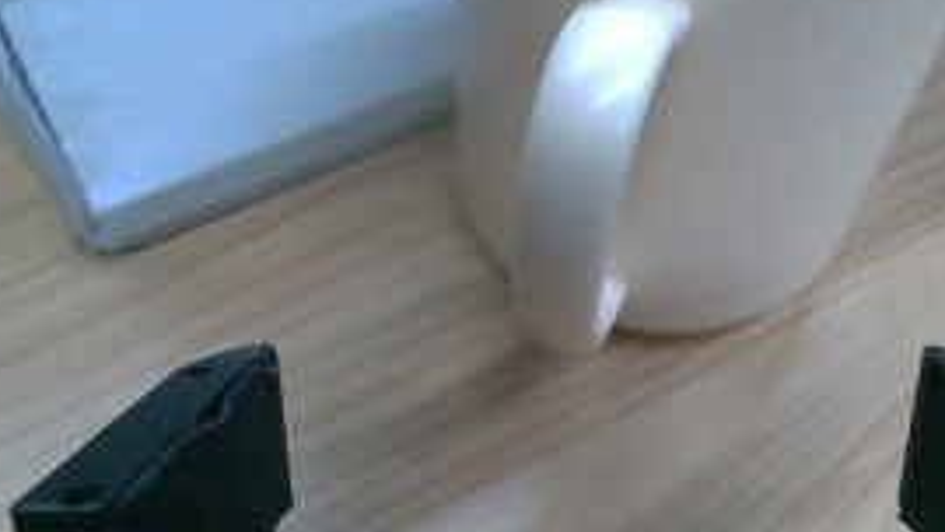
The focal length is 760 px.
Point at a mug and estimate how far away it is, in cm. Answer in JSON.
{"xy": [694, 61], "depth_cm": 10.5}
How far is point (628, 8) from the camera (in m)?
0.097
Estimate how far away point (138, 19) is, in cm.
18.2
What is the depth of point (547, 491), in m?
0.137
